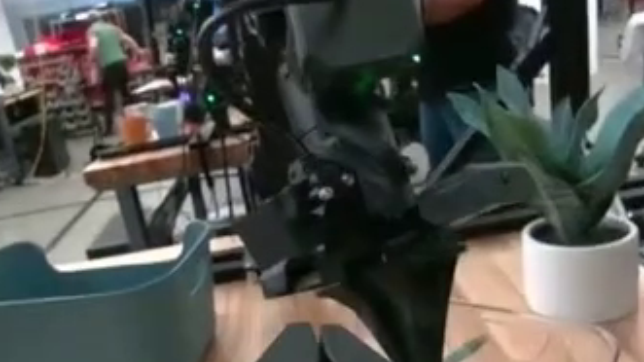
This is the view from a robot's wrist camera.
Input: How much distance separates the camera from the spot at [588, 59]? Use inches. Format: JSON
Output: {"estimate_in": 30.6}
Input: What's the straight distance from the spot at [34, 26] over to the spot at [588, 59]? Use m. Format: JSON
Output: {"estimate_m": 5.195}
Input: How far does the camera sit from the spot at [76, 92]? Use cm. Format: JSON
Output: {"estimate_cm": 524.4}
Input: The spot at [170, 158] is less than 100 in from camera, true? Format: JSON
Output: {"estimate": true}
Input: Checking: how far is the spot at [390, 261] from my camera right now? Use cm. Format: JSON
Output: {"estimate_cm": 34.9}
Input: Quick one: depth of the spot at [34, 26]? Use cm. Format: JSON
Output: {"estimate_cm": 509.3}
